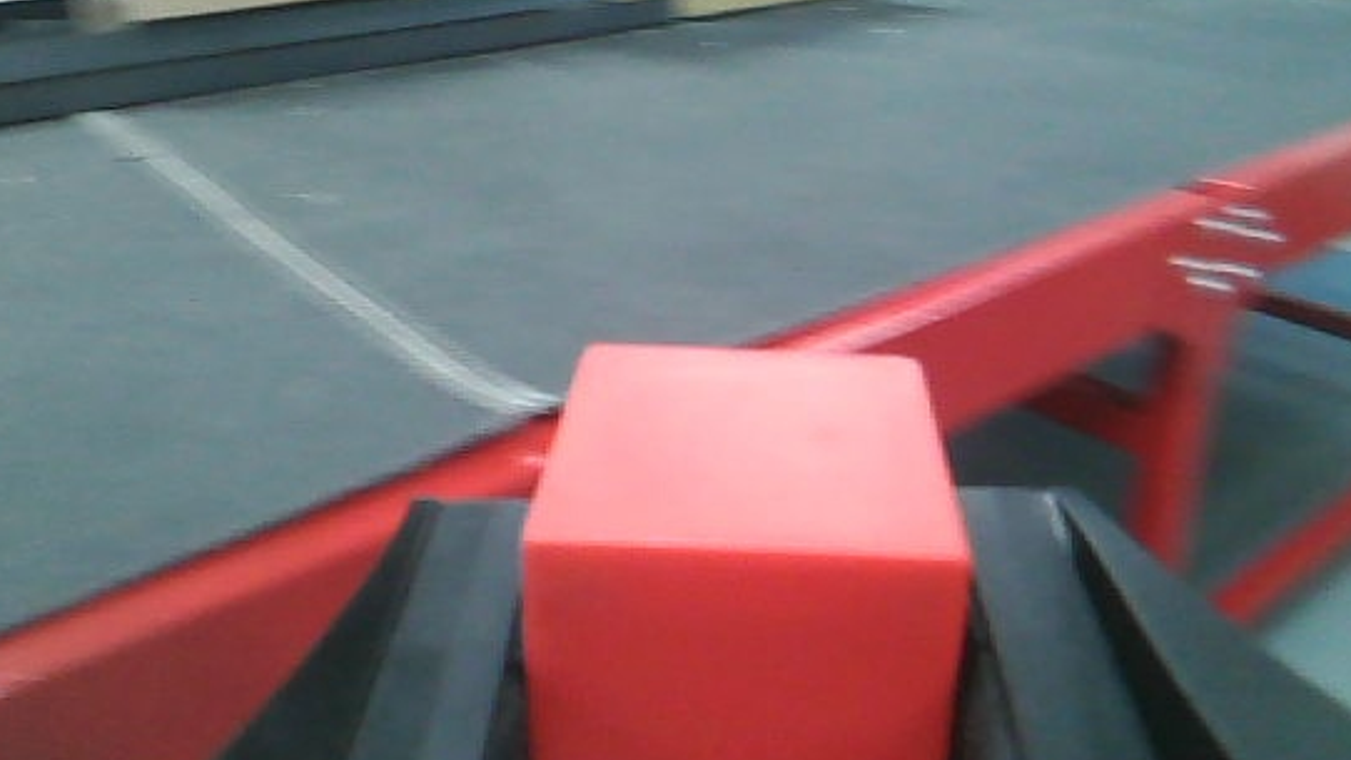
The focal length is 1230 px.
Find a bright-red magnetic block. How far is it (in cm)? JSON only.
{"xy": [746, 556], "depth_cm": 9.2}
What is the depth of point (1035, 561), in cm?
10.1
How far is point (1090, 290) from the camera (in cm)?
88.6
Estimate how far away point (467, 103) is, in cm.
127.6
